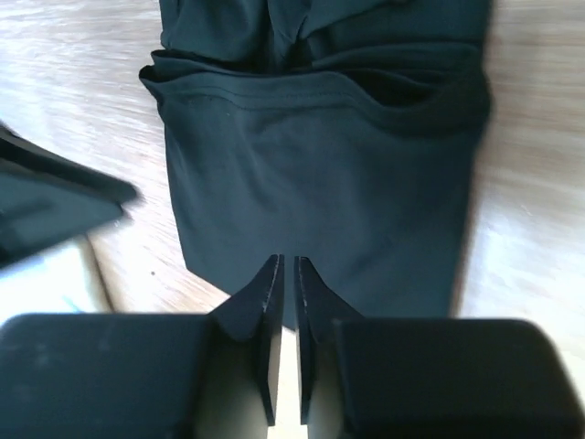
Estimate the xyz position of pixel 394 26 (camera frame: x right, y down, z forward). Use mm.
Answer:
(43, -81, 150)

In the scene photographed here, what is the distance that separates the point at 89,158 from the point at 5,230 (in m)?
0.262

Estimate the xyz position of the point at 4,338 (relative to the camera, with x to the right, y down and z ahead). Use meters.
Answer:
(-0.027, 0.011, 0.033)

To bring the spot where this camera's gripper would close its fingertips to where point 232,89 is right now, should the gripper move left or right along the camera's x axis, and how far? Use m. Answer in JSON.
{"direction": "left", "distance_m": 0.033}

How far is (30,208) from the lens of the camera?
18.4 cm

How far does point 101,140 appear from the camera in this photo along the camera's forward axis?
380mm

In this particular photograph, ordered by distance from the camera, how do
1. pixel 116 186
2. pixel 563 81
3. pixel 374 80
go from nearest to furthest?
pixel 563 81 → pixel 374 80 → pixel 116 186

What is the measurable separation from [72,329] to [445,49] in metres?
0.155

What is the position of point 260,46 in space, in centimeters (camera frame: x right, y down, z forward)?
(-1.8, -9.5, 19.6)

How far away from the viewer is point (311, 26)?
0.551 feet

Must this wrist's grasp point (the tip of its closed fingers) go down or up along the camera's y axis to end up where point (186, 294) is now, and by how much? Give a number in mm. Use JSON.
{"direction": "down", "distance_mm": 66}

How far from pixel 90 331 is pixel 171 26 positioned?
24.4 cm

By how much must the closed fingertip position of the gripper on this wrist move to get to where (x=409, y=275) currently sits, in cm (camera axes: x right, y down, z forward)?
(6.5, 1.2, 4.1)

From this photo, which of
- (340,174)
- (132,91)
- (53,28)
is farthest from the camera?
(53,28)

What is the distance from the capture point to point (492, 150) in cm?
14.7

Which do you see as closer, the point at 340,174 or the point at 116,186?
the point at 340,174

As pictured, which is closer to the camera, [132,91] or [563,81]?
[563,81]

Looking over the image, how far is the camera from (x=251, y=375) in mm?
63

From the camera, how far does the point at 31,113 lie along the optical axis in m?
0.484

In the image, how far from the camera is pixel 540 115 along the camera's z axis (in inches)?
5.20

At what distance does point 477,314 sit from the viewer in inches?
7.08

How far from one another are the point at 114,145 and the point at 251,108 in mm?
223

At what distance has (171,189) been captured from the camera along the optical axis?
0.999 feet

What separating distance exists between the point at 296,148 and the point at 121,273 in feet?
1.333

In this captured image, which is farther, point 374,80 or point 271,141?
point 271,141

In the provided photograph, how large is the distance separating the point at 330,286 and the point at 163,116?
6.89 inches

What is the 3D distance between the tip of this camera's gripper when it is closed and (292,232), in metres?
0.086
